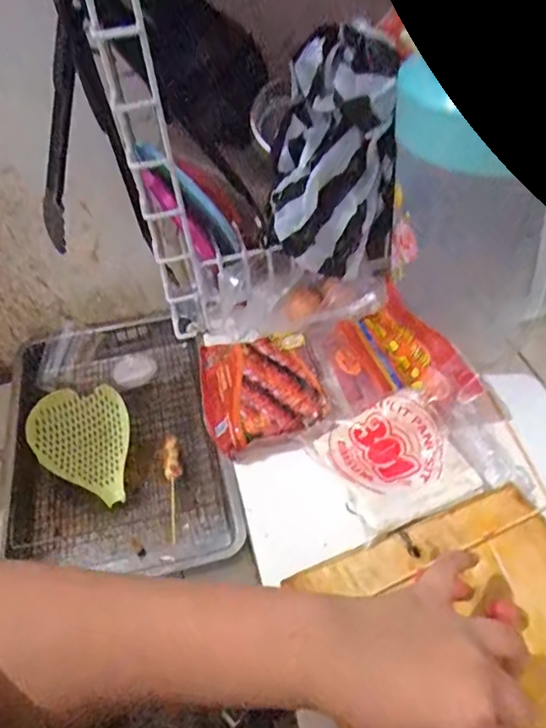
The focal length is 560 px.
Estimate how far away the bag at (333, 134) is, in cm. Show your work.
Edges: (341, 22), (327, 277)
Real size ≈ 23.2 cm
Apparent size = √((341 - 327)² + (277 - 22)²) = 255 px
Depth = focal length × real size / apparent size = 560 × 23.2 / 255 = 50.9 cm
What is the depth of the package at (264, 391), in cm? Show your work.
Edges: (201, 402), (328, 402)
Real size ≈ 12.0 cm
Apparent size = 328 - 201 = 127 px
Depth = focal length × real size / apparent size = 560 × 12.0 / 127 = 52.9 cm
